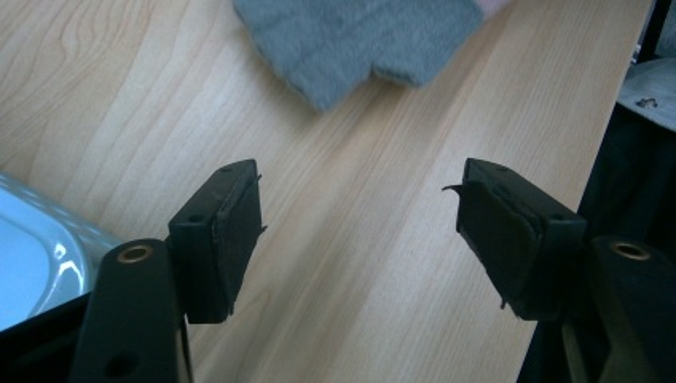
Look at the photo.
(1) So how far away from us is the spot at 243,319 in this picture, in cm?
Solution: 15.6 centimeters.
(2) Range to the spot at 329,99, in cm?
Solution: 17.0 centimeters.
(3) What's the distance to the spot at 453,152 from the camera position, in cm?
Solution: 18.9 centimeters.
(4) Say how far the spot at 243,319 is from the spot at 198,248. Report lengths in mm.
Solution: 96 millimeters.
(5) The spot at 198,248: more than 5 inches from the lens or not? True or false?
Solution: False.
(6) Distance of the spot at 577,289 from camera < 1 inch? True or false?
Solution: False.
